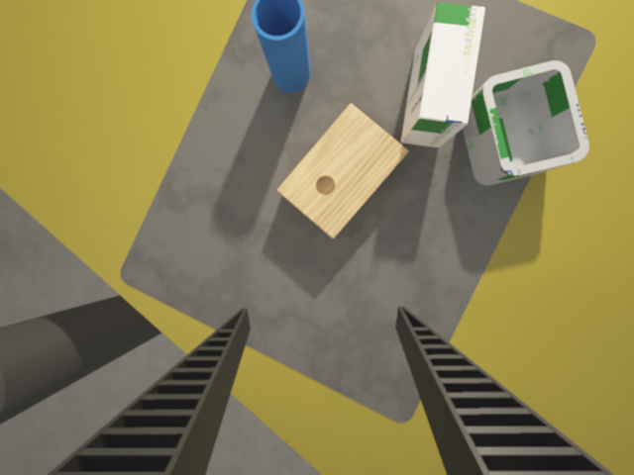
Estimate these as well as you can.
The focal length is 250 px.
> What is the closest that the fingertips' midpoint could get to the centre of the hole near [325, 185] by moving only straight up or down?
~8.3 centimeters
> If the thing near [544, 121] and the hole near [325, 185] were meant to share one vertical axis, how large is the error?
~16.1 centimeters
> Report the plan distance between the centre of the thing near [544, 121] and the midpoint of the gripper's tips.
~20.1 centimeters
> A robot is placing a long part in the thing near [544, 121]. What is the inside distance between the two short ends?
~6.3 centimeters
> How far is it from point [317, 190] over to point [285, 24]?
~12.8 centimeters
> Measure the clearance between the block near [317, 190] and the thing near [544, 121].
~5.8 centimeters
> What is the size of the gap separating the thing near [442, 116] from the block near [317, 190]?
~1.2 centimeters
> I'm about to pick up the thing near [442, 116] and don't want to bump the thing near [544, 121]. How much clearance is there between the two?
~1.3 centimeters
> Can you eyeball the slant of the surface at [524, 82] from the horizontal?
~90°
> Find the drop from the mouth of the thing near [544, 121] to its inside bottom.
~2.7 centimeters
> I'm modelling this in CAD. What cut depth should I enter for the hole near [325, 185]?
~0.7 centimeters
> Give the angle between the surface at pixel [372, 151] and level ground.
~0°
